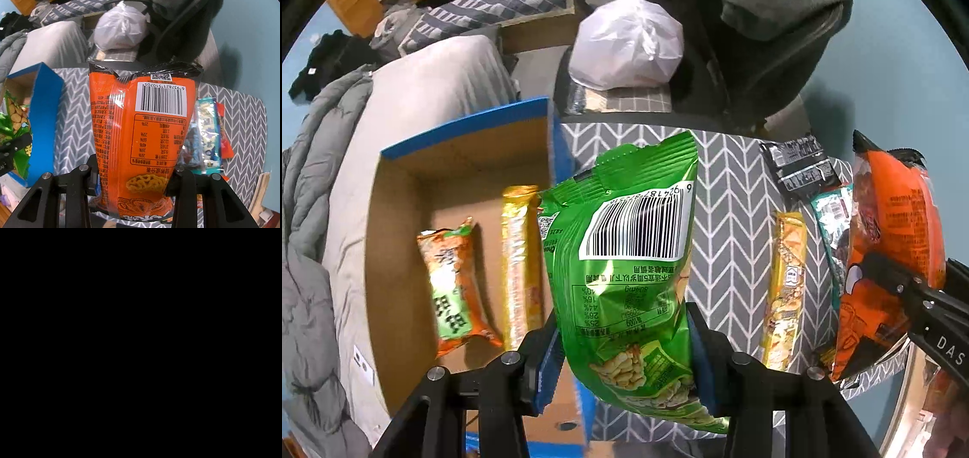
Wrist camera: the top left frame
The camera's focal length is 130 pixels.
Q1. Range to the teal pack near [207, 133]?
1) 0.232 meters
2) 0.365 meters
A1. 1

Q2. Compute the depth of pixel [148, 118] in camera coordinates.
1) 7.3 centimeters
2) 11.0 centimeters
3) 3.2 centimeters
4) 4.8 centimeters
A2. 1

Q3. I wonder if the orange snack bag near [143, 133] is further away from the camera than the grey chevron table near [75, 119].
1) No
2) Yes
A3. 1

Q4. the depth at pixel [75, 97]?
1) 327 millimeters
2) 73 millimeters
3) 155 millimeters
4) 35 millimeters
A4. 1

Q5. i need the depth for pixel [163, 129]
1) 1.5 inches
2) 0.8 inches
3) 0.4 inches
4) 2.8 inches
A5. 4

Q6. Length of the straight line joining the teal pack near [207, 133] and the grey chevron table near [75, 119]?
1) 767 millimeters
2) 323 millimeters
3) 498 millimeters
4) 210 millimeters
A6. 2

